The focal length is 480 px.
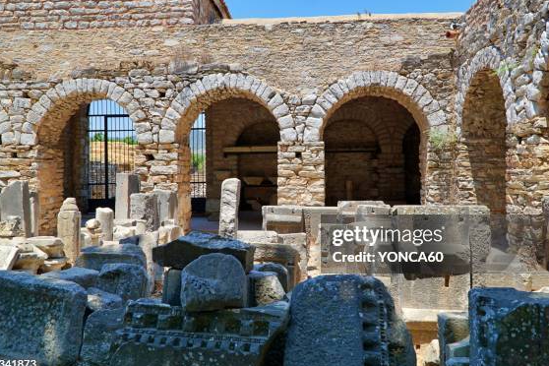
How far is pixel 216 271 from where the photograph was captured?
262 cm

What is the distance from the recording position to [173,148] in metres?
10.1

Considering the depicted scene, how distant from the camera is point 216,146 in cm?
1487

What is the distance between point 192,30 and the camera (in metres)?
10.4

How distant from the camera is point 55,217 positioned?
36.6ft

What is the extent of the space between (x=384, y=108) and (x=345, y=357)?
12.7m

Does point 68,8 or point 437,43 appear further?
point 68,8

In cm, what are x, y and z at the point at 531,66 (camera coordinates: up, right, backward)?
(149, 328, -615)

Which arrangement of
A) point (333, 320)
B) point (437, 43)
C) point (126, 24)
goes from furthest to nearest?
point (126, 24) > point (437, 43) > point (333, 320)

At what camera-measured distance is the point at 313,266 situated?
7.21 metres

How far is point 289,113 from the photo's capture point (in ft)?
32.4

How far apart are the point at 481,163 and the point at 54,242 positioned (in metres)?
7.46

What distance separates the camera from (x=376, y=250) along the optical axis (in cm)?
537

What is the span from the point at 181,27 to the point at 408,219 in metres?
7.53

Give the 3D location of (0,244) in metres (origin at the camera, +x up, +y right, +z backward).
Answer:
(-0.81, -3.63, -6.31)

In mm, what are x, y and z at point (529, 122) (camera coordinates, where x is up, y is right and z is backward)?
(790, 3327, -6300)

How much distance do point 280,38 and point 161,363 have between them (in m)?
8.58

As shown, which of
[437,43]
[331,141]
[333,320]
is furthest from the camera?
[331,141]

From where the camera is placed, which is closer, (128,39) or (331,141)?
(128,39)

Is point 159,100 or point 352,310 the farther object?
point 159,100

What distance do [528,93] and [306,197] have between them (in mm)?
4661

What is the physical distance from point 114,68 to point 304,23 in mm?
4209

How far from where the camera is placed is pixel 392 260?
5094 mm
